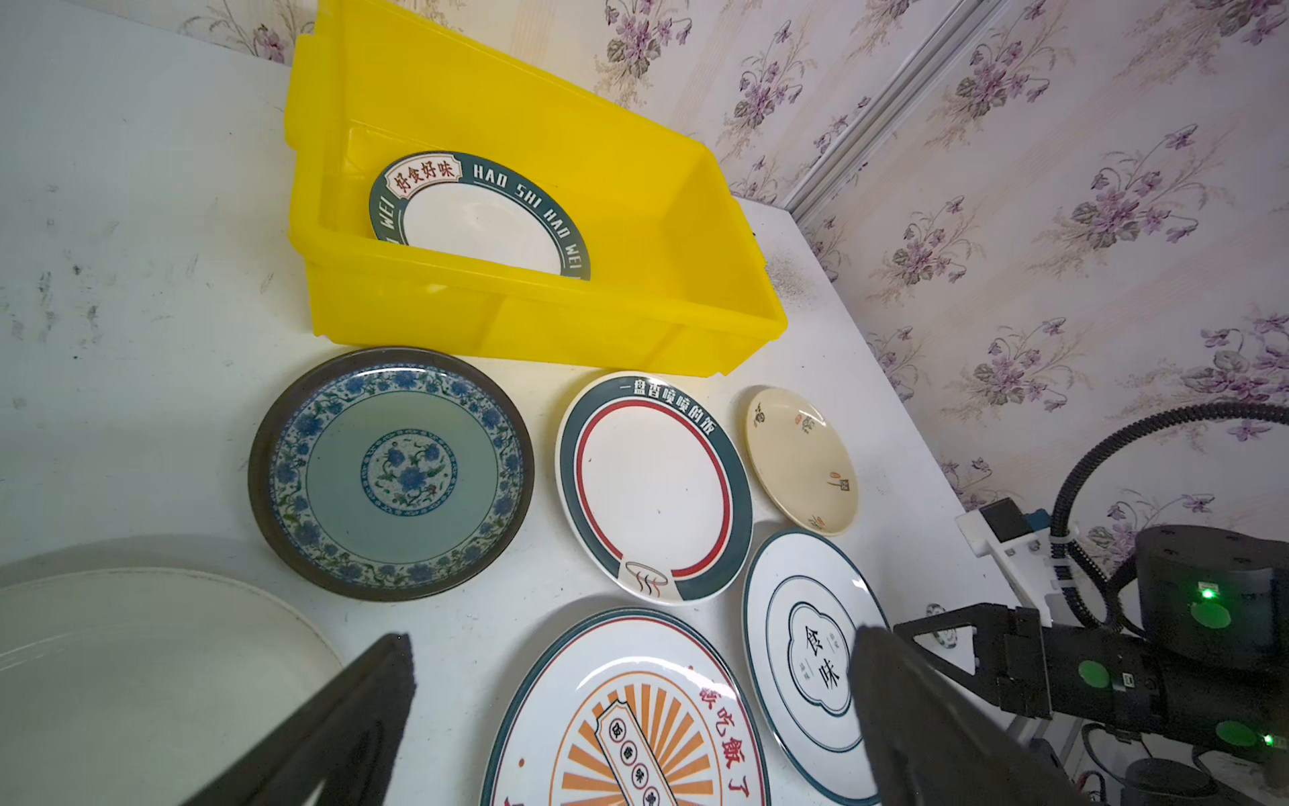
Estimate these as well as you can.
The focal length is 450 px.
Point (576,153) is 4.8 centimetres above the work surface.
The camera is 29.6 centimetres above the work surface.
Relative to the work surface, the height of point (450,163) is 2.3 centimetres.
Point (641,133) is 9.0 centimetres above the work surface.
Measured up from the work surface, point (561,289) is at 10.0 centimetres.
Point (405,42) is 8.4 centimetres above the work surface.
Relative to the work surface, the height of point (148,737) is 0.0 centimetres.
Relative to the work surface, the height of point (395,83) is 5.3 centimetres.
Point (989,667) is 8.8 centimetres above the work surface.
